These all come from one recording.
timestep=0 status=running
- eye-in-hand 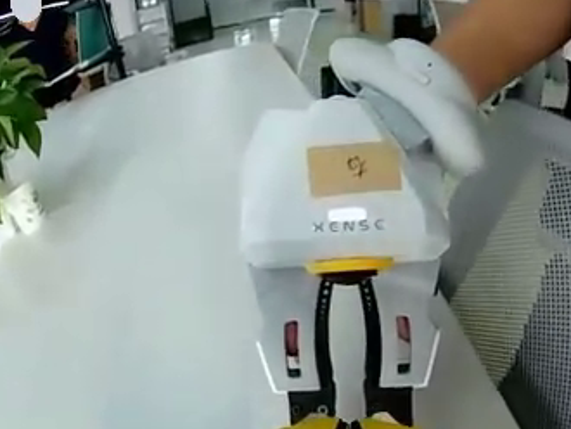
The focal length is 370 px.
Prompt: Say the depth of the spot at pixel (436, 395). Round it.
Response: about 0.21 m

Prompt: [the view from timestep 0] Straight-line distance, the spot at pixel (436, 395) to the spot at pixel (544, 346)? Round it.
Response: about 0.09 m

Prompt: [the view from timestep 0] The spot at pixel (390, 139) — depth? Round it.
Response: about 0.10 m

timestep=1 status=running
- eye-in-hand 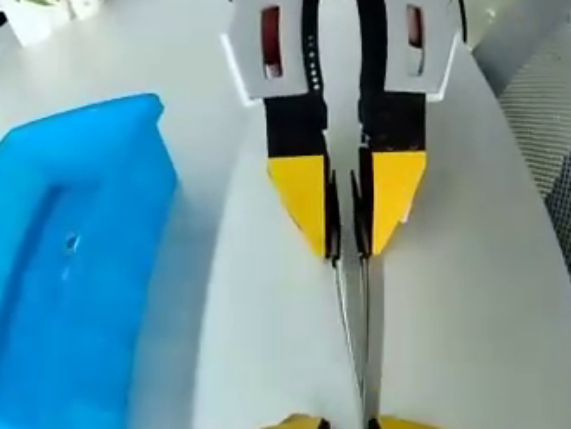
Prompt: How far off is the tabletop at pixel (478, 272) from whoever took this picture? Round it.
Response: about 0.14 m

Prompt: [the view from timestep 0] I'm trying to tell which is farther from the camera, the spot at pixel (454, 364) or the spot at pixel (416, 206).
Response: the spot at pixel (454, 364)

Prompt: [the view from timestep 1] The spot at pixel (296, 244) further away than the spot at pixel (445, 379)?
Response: yes

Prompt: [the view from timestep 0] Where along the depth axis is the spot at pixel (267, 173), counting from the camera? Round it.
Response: about 0.10 m

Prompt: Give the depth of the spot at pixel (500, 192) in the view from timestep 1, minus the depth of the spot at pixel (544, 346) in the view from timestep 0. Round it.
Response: -0.03 m

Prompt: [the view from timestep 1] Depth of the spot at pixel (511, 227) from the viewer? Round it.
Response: about 0.16 m

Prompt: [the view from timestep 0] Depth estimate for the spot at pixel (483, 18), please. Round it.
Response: about 0.19 m

